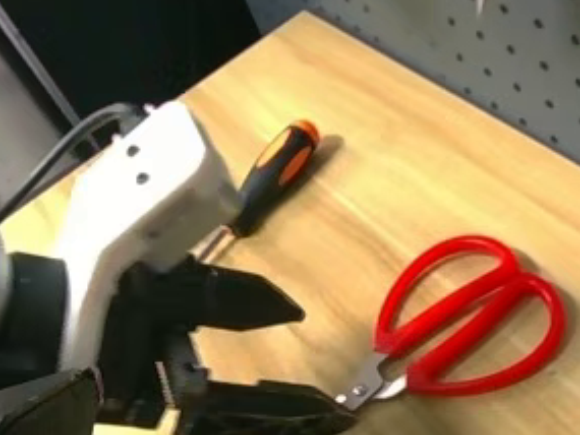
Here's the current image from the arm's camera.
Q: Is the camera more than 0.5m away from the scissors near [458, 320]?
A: No
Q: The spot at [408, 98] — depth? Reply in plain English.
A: Looks like 0.521m.
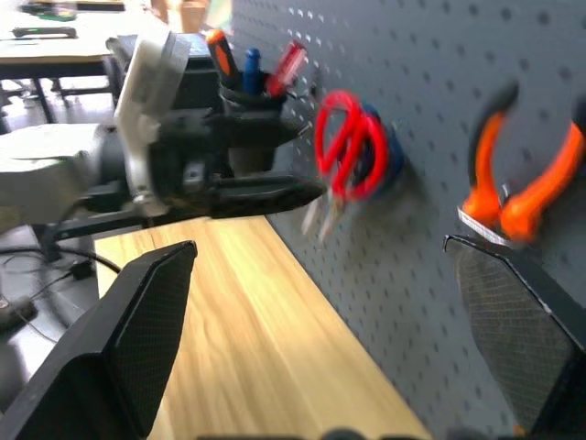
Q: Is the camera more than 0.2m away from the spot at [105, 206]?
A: Yes
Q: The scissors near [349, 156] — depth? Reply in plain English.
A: Looks like 0.304m.
